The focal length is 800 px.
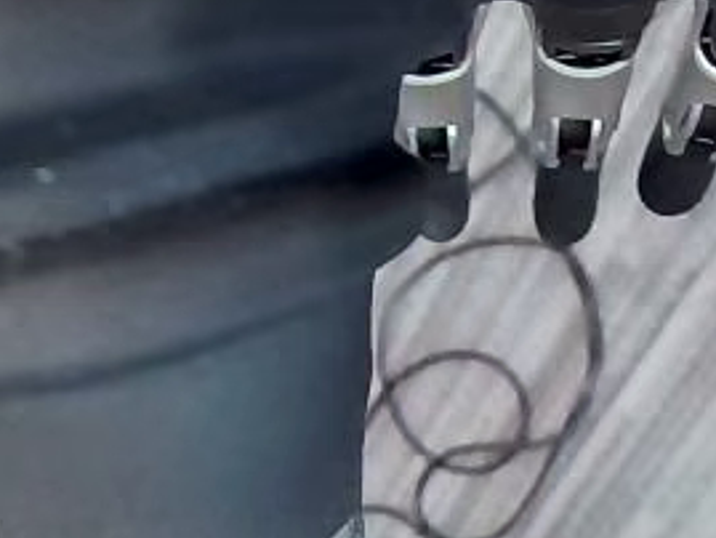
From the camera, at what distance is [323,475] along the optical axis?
6.2cm

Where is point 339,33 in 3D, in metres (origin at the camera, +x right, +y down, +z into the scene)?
(-0.001, -0.013, 0.051)

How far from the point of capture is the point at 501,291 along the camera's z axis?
0.644m

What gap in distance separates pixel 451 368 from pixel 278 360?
614 millimetres

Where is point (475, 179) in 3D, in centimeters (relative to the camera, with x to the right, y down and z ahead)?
(9.5, -6.9, 66.2)

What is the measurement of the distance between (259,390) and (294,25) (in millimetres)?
23

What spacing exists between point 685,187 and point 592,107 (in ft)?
0.197

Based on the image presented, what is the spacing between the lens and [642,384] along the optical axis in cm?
57.8

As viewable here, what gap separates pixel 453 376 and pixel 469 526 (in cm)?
12.4

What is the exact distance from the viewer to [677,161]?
0.654 feet

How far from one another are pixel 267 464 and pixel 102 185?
0.072 feet

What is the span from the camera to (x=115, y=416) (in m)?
0.053

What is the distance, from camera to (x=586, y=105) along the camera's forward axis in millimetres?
168

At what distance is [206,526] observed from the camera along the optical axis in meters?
0.059

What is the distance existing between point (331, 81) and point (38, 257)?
2.0 cm

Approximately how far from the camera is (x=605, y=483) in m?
0.583

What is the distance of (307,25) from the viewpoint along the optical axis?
0.161ft

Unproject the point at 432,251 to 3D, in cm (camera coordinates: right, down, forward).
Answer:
(6.3, -1.3, 67.8)
